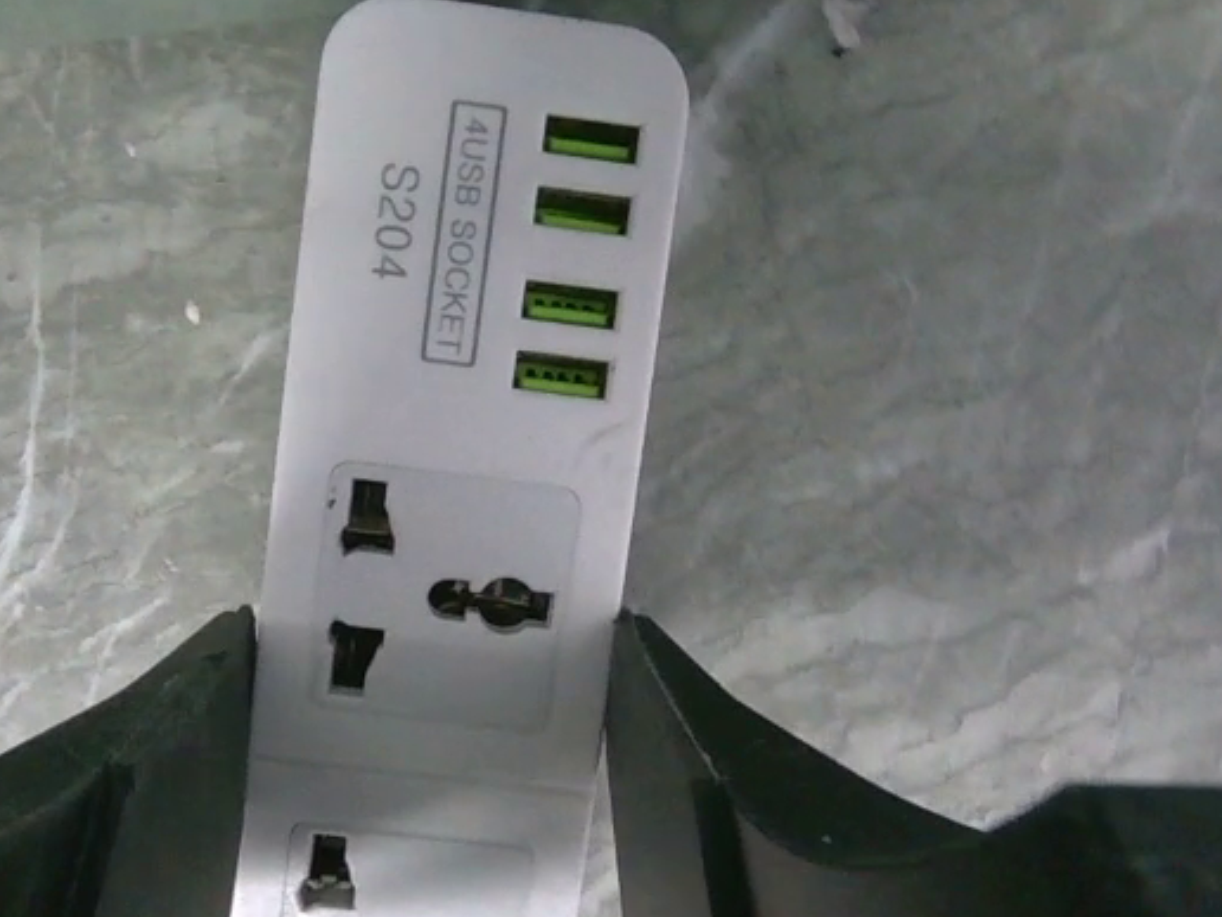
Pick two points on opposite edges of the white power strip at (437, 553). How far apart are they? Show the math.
Real span ≈ 4.8 cm
Edge pixels: (270, 532), (623, 578)
Span in pixels = sqrt((623 - 270)^2 + (578 - 532)^2) = 356 px
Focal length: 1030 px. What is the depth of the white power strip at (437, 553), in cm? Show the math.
Distance = focal length * real span / span in pixels = 1030 * 4.8 / 356 = 13.9 cm
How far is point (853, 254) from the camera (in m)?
0.17
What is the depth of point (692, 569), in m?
0.18
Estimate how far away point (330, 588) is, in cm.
13.8
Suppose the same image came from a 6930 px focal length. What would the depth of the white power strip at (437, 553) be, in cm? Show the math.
Distance = focal length * real span / span in pixels = 6930 * 4.8 / 356 = 93.4 cm
